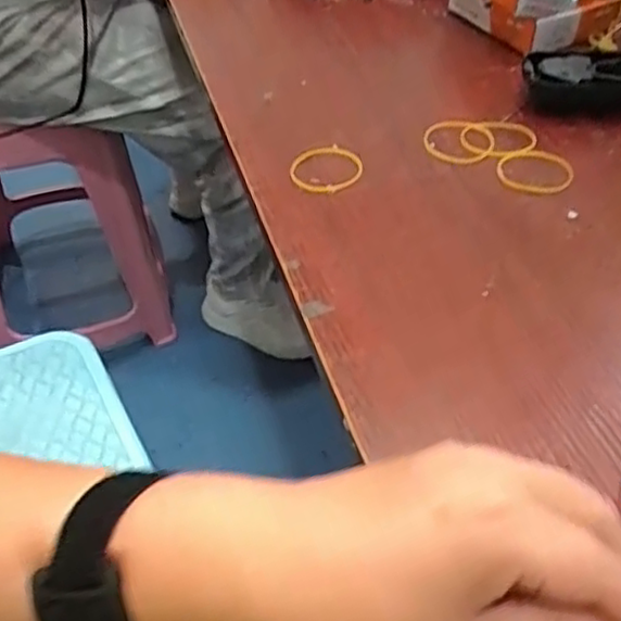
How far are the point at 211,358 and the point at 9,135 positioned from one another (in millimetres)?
577

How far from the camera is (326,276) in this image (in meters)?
0.418

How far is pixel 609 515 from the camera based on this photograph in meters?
0.227

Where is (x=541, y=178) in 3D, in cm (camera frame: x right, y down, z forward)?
(15.2, -8.6, 48.6)

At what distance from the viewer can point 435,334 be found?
0.385m

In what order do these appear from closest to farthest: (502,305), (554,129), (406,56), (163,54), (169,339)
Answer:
(502,305) < (554,129) < (406,56) < (163,54) < (169,339)

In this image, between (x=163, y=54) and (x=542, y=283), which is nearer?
(x=542, y=283)

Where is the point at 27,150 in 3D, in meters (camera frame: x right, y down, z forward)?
(-0.397, -0.224, 1.053)

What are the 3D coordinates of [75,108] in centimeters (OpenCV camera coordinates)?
(-31.5, -27.0, 100.7)

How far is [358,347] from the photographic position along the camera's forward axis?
37.9 centimetres

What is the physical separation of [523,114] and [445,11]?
190mm

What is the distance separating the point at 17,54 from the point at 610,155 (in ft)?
2.457

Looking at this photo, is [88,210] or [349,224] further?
[88,210]

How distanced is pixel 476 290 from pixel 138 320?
1011 millimetres

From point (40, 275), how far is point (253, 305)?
519 millimetres

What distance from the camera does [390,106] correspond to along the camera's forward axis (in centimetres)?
55.8

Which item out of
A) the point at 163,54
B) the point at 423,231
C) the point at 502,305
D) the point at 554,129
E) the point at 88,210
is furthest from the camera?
the point at 88,210

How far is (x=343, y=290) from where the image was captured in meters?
0.410

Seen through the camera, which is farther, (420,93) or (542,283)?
(420,93)

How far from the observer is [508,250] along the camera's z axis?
0.431 m

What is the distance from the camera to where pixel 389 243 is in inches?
17.03

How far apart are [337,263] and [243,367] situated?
102.9cm

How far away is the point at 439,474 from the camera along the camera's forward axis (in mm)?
226
